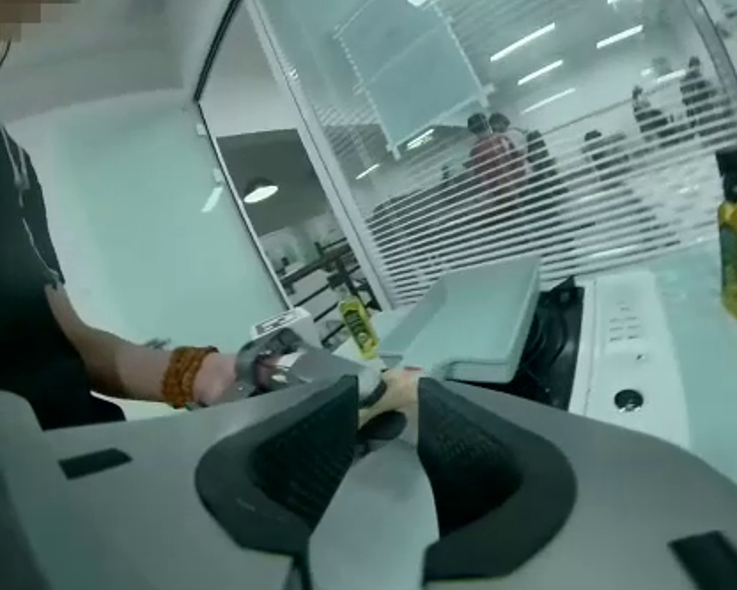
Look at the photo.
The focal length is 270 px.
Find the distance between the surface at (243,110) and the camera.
About 1.544 m.
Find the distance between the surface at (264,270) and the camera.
About 1.647 m.
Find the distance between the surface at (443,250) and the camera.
About 0.753 m.
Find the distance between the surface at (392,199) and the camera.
About 0.777 m.
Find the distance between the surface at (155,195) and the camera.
About 1.222 m.
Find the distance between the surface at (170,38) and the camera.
About 1.110 m.
